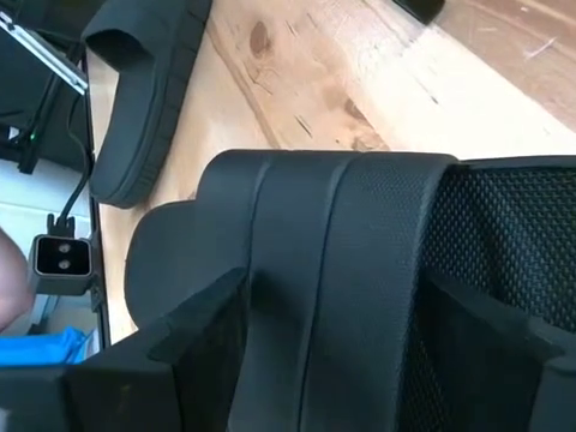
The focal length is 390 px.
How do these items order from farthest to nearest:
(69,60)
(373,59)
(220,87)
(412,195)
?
(69,60), (220,87), (373,59), (412,195)

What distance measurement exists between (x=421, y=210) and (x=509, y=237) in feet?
0.092

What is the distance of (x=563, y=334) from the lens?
67 mm

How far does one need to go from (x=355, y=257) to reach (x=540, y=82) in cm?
8.9

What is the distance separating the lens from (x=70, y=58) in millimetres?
612

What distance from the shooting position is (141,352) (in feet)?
0.200

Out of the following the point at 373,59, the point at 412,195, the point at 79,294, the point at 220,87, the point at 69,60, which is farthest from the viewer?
the point at 69,60

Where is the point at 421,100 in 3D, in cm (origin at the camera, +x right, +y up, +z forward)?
(5.3, 4.6, 15.3)

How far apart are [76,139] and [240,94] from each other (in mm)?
391

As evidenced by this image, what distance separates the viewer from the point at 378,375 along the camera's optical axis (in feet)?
0.284

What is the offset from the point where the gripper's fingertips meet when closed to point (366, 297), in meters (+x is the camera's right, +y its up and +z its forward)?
(0.005, 0.000, -0.019)

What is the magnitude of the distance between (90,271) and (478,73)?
351 mm

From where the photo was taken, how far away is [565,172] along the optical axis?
0.286 ft

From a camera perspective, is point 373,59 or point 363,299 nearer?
point 363,299

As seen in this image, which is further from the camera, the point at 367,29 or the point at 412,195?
the point at 367,29

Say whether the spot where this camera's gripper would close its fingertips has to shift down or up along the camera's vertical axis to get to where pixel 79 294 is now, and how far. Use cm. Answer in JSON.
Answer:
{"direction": "down", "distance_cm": 5.4}

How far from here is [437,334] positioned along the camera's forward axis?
0.299ft

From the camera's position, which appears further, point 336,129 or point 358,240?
point 336,129

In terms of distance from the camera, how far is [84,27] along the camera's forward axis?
48.7 centimetres

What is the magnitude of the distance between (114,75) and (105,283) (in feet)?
0.847

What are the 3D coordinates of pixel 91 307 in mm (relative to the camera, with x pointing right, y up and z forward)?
(-183, -86, 366)

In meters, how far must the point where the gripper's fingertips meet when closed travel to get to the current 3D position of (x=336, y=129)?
0.097

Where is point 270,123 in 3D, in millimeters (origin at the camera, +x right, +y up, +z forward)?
(-10, 53, 223)

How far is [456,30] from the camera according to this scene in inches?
5.80

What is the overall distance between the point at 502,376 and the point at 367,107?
0.130 m

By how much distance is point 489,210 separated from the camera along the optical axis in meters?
0.098

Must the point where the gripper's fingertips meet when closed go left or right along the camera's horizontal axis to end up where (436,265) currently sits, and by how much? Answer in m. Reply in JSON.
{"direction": "right", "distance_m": 0.026}
